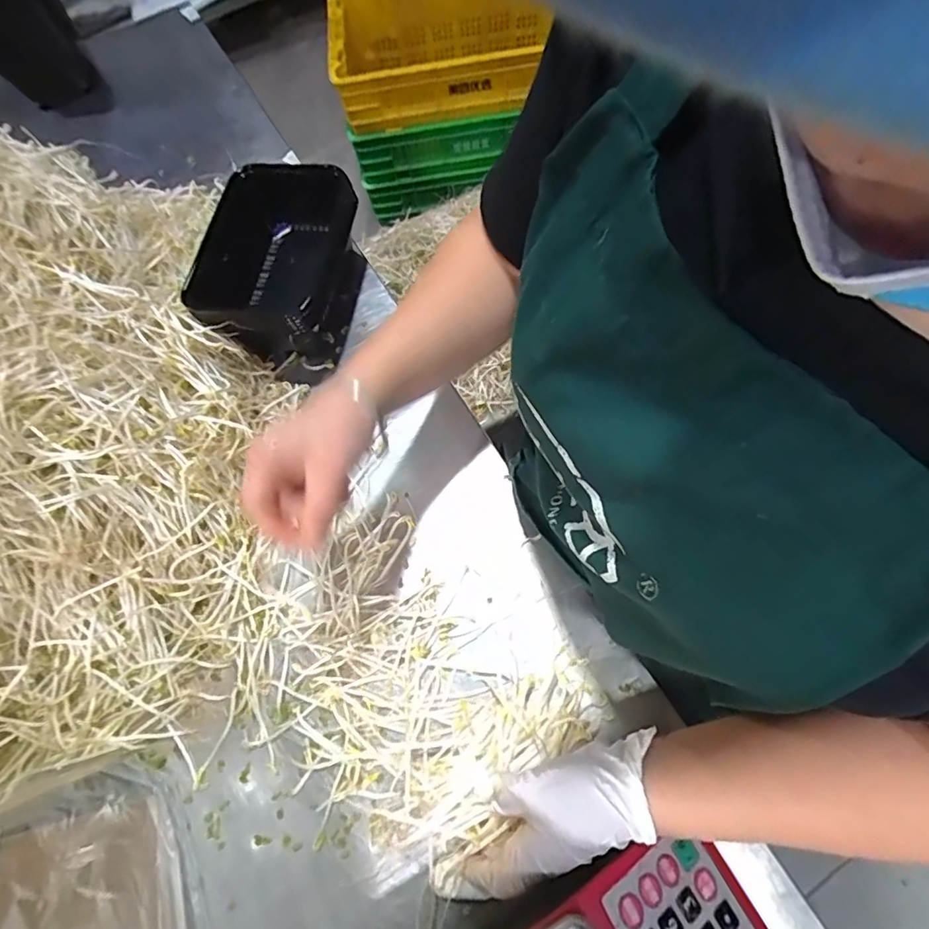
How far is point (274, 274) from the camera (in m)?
0.479
